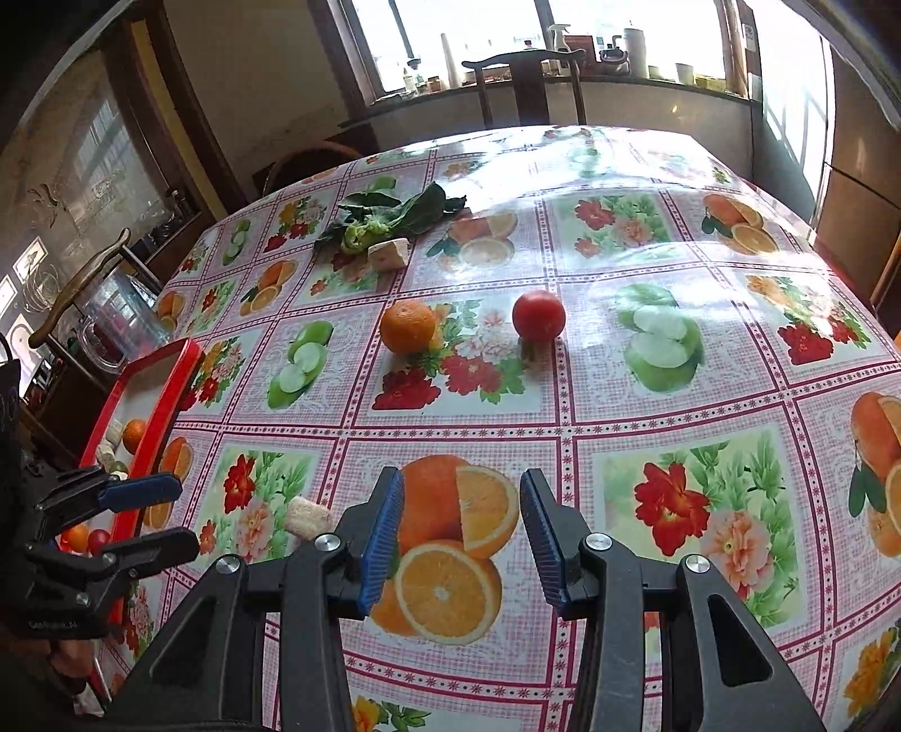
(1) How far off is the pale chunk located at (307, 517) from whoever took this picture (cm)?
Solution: 14.5 centimeters
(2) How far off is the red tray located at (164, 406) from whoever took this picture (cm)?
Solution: 23.6 centimeters
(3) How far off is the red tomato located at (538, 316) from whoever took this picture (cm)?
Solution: 18.8 centimeters
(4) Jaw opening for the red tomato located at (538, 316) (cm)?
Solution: 3.2 centimeters
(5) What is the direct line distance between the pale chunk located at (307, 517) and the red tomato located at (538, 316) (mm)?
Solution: 160 millimeters
